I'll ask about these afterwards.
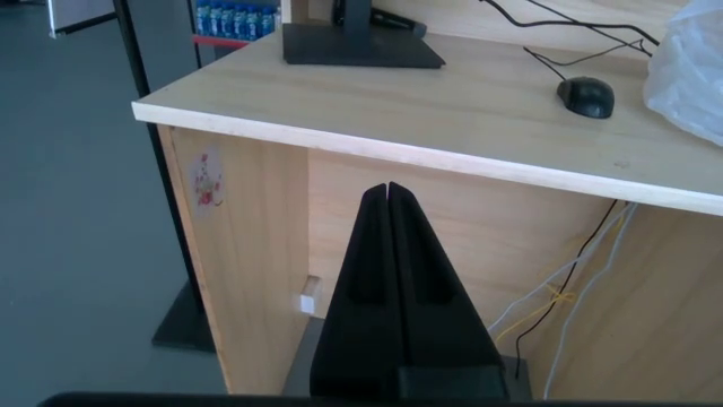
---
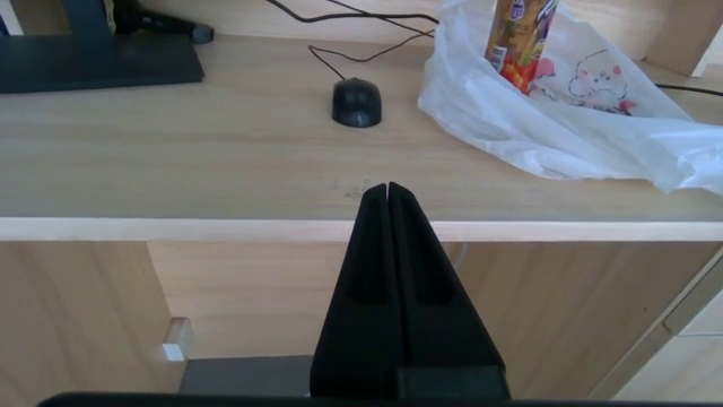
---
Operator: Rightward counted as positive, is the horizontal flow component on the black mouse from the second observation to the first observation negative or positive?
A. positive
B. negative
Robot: A.
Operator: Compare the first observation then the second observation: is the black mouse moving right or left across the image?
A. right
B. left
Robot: B.
